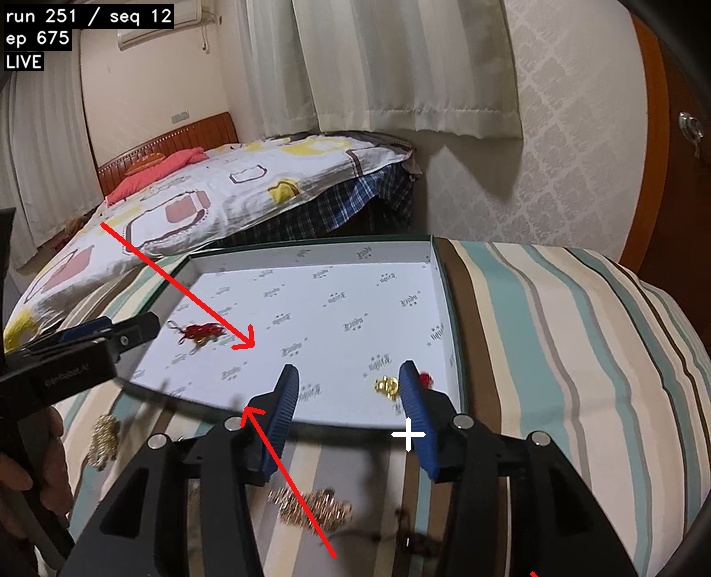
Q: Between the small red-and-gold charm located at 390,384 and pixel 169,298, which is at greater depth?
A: Pixel 169,298, by depth.
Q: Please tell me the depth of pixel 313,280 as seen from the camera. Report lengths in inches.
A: That's 12.0 inches.
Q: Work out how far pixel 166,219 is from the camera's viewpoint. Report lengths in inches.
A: I'd estimate 23.0 inches.
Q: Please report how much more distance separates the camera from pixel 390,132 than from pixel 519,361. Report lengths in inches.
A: Around 25.3 inches, I think.
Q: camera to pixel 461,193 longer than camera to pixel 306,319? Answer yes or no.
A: yes
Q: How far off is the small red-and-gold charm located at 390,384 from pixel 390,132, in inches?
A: Somewhere around 37.1 inches.
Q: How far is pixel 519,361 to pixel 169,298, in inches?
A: Just about 15.7 inches.
